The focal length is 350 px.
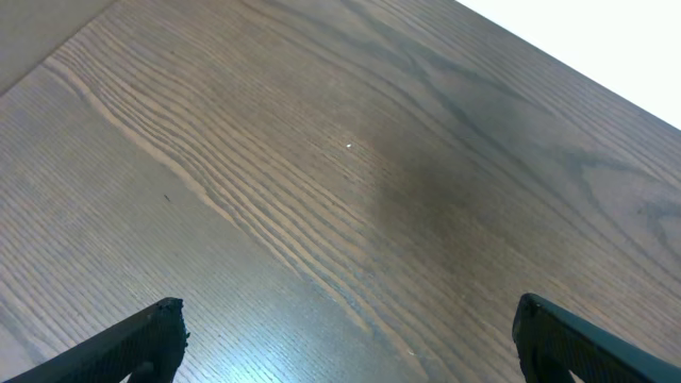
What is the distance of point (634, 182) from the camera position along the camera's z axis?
340 millimetres

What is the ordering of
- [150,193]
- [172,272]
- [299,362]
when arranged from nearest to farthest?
[299,362], [172,272], [150,193]

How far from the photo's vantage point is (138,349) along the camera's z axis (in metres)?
0.076

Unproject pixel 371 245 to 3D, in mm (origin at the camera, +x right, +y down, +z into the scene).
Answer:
(27, 49, 322)

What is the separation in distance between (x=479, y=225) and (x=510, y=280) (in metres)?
0.056

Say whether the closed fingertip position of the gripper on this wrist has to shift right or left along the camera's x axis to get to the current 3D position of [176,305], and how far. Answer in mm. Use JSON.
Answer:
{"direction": "left", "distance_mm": 44}

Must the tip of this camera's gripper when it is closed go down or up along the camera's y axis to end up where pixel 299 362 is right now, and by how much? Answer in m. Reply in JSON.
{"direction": "down", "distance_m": 0.112}

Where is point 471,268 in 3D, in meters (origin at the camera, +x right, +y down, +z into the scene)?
(0.119, 0.070, 0.316)

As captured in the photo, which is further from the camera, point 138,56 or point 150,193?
point 138,56

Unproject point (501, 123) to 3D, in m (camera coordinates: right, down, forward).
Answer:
(0.165, -0.071, 0.357)

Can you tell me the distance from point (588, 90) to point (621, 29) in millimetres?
76

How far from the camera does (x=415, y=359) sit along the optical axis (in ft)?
0.970

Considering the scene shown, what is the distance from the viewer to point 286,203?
0.333m

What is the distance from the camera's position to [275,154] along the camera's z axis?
1.138ft

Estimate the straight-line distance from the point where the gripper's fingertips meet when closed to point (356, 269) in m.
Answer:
0.224

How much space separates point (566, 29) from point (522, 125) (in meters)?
0.128

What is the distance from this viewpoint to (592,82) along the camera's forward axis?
0.371m

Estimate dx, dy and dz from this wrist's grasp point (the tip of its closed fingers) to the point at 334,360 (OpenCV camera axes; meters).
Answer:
(-0.006, 0.110, 0.200)

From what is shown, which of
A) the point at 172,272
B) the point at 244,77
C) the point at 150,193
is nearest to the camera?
the point at 172,272

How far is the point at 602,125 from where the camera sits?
357 millimetres

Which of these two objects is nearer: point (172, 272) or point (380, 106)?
point (172, 272)

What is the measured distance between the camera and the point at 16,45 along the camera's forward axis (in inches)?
15.05

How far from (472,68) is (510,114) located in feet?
0.212

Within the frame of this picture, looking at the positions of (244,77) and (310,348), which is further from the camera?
(244,77)

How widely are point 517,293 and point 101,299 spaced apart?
0.376m

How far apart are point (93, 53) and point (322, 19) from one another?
258mm

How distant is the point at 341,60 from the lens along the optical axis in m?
0.377
